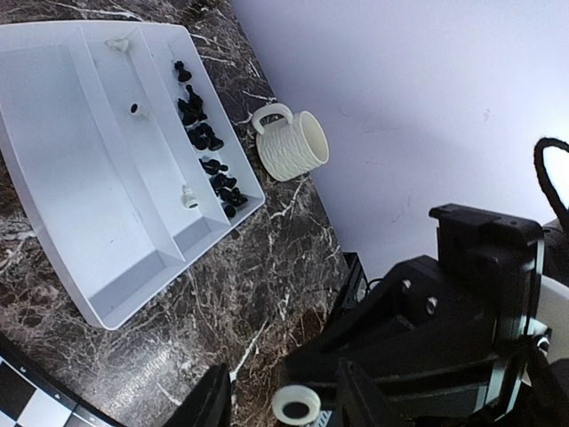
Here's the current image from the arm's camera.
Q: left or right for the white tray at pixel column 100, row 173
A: Left
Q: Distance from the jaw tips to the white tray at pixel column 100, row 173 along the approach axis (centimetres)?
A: 18 centimetres
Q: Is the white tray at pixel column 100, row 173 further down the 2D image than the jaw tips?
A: No
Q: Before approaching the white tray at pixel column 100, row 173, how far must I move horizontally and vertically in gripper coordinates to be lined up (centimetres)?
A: Left by 17 centimetres, then up by 2 centimetres
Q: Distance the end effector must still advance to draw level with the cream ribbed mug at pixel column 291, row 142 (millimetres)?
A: 389 millimetres
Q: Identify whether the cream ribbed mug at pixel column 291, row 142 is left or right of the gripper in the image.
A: Right
